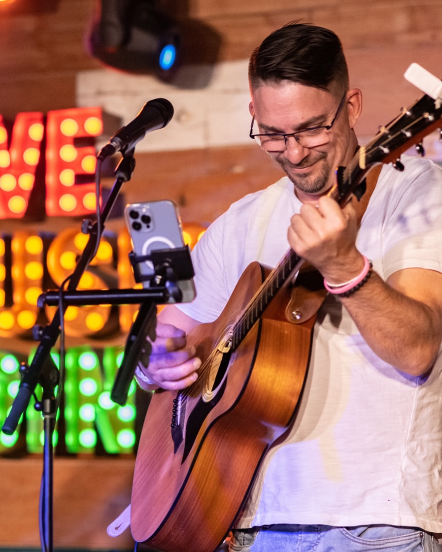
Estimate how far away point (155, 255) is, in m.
4.019
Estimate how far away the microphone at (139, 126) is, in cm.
419.6
